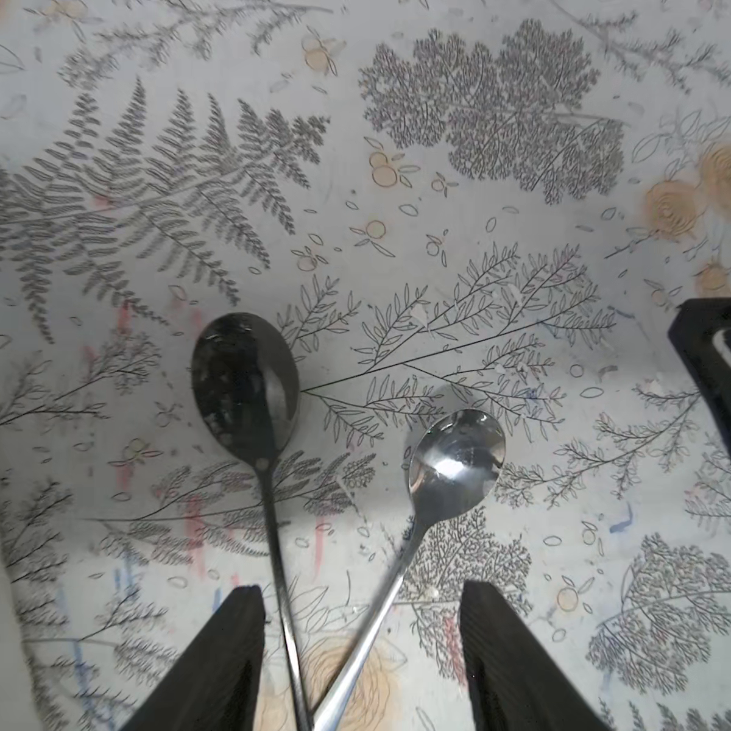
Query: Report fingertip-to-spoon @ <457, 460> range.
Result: 0.08 meters
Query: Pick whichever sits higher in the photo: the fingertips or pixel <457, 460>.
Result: pixel <457, 460>
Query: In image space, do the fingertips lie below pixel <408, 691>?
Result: no
